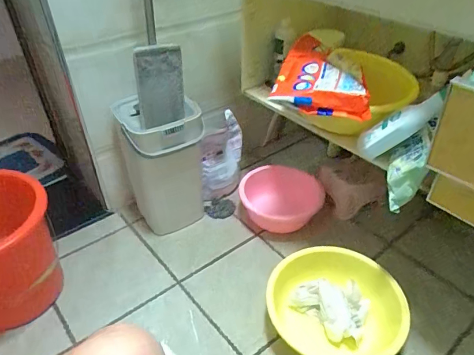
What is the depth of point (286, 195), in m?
1.193
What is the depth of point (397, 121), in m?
0.778
